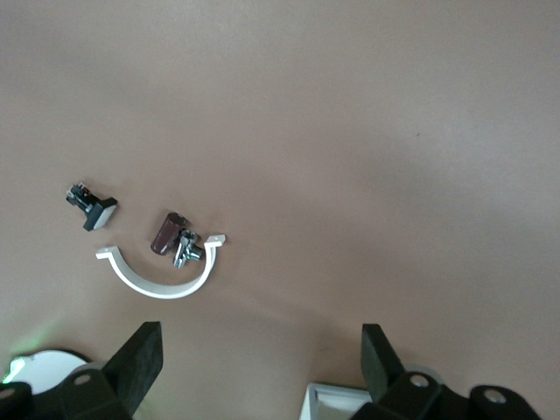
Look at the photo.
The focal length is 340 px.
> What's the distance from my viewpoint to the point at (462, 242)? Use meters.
0.496 m from the camera.
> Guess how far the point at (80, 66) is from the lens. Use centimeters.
It's about 42.7 cm away.
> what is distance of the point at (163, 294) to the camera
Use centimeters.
It's about 53.1 cm away.
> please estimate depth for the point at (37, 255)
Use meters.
The depth is 0.537 m.
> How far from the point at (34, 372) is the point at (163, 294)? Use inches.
Roughly 11.0 in in a straight line.
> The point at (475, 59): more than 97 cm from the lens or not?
No
